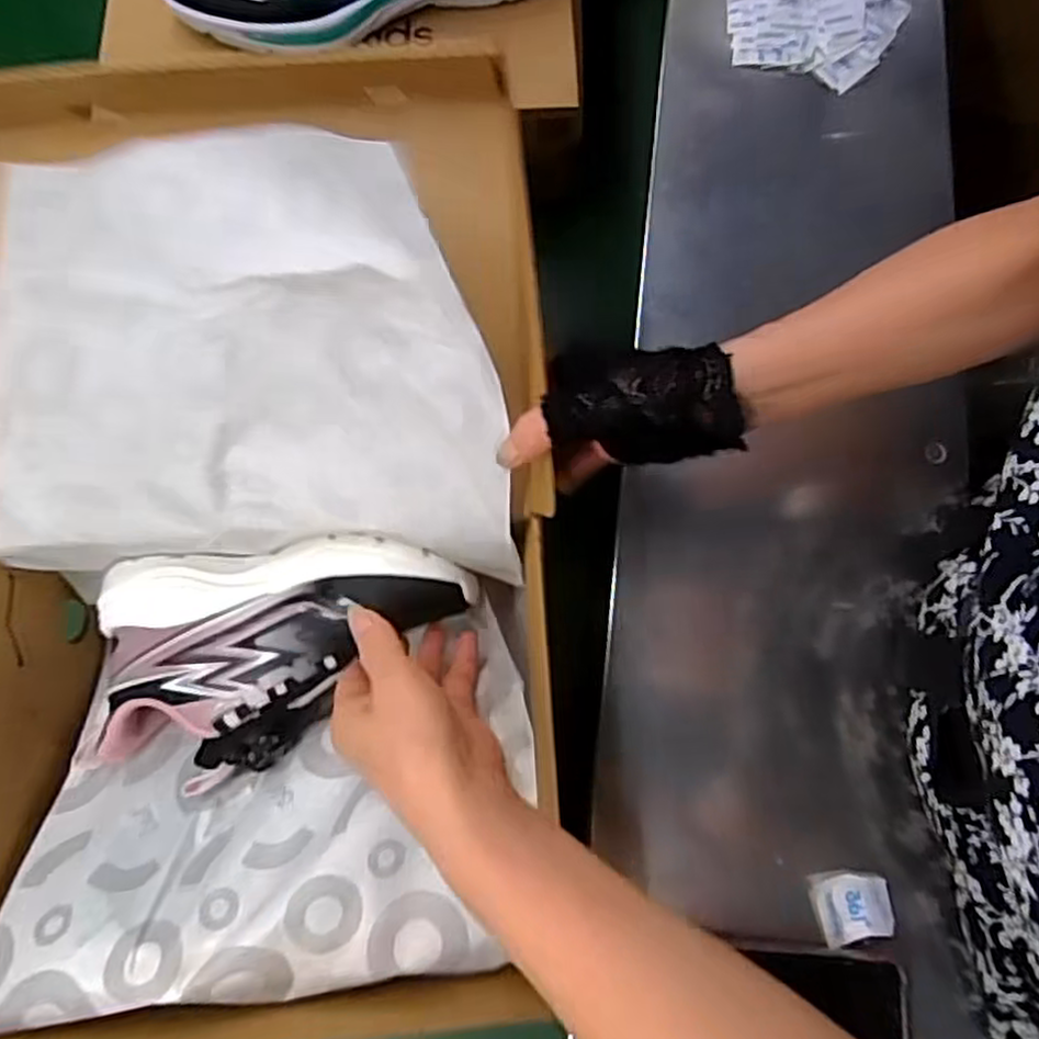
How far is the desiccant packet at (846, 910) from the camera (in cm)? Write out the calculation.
Edges: (813, 910), (893, 910)
Real span ≈ 4.6 cm
Apparent span = 893 − 813 = 80 px
Focal length ≈ 760 px
Depth = focal length × real span ÷ apparent span = 760 × 4.6 ÷ 80 = 43.7 cm
